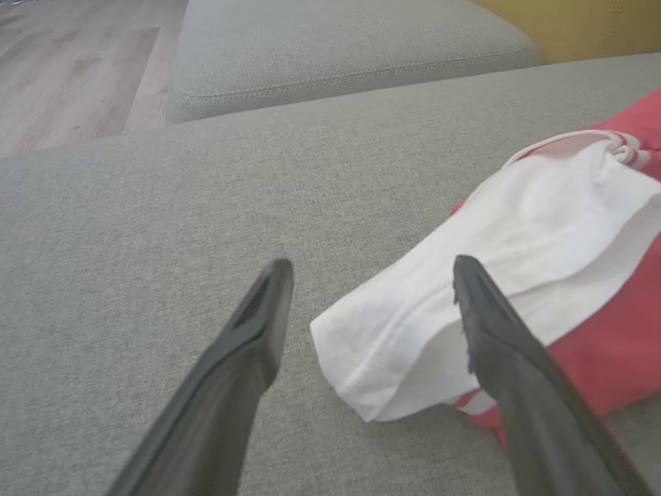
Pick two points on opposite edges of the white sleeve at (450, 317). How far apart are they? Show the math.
Real size ≈ 12.5 cm
Opposite edges: (346, 403), (634, 169)
Size in pixels = √((634 - 346)² + (403 - 169)²) = 371 px
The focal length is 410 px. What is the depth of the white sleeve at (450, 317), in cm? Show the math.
Depth = focal length × real size / size in pixels = 410 × 12.5 / 371 = 13.8 cm
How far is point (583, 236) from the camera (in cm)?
13.3
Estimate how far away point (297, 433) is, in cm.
15.1
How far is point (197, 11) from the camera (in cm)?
78.3
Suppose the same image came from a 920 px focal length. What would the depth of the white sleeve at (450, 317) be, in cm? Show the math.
Depth = focal length × real size / size in pixels = 920 × 12.5 / 371 = 31.0 cm
